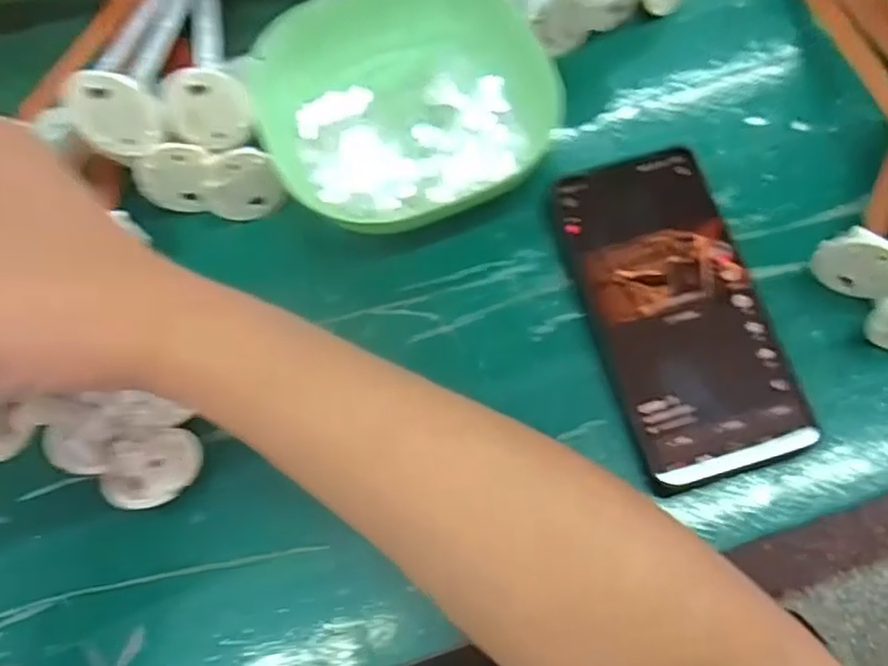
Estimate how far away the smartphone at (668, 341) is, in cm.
31.2
